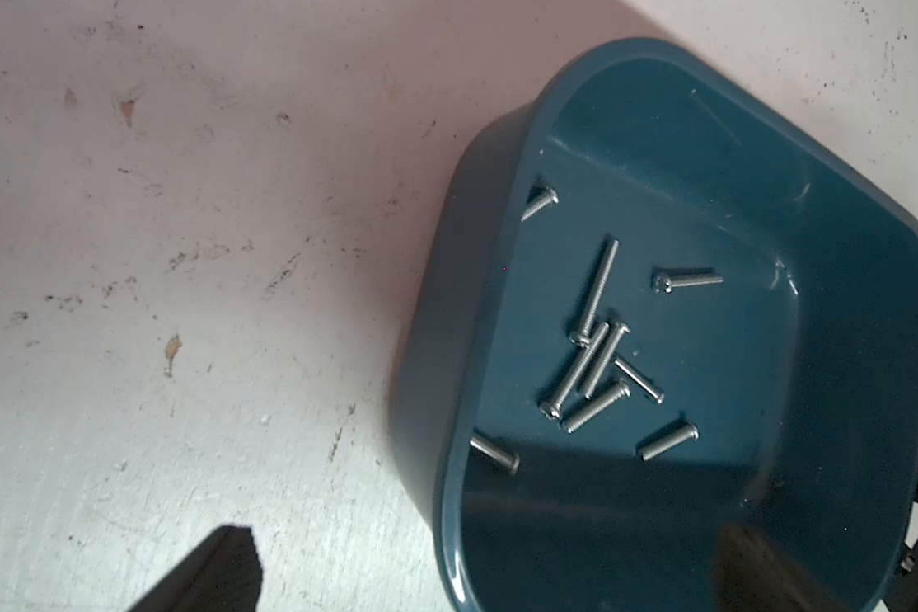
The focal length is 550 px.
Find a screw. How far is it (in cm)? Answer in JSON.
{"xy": [620, 390], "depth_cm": 23.3}
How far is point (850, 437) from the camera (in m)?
0.269
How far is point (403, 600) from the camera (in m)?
0.195
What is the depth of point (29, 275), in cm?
13.8
